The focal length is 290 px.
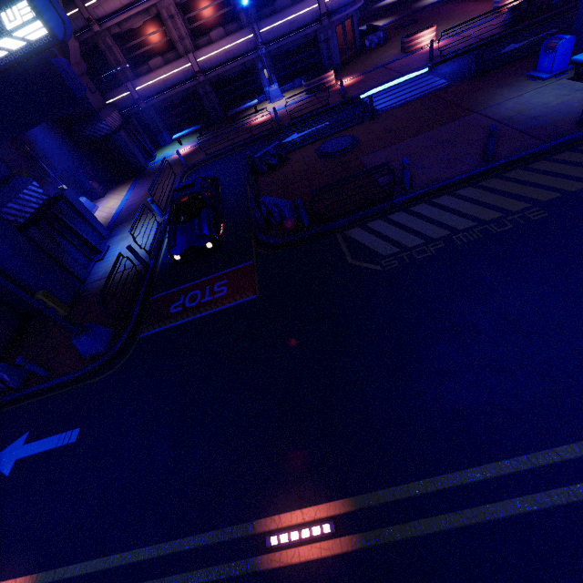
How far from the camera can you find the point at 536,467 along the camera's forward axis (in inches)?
177

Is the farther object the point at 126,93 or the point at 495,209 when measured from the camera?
the point at 126,93

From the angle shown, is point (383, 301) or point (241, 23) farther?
point (241, 23)

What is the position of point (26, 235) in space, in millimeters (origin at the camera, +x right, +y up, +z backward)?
(-10057, 2129, -11078)

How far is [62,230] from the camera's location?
42.0 feet

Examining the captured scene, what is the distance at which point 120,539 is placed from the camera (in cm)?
570

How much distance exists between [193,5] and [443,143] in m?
20.8

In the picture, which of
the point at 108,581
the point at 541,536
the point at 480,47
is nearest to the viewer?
the point at 541,536

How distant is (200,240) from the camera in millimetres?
10703

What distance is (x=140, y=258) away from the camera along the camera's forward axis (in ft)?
39.0

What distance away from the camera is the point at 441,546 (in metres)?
4.26

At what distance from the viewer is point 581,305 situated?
585 cm

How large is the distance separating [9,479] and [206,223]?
9072mm

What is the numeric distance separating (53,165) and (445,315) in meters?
23.8

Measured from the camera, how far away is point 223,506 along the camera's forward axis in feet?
18.0

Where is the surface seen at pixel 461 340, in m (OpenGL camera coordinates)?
(3.59, -1.03, -6.16)

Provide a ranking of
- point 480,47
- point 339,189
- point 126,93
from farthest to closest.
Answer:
point 126,93
point 480,47
point 339,189

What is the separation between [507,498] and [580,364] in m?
2.75

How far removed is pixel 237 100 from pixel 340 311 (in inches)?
946

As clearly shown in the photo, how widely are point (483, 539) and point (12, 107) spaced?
10136mm

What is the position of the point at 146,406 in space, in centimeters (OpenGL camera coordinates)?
(-380, -301, -762)

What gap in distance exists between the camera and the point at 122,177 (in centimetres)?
2219

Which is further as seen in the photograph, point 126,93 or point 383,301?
point 126,93
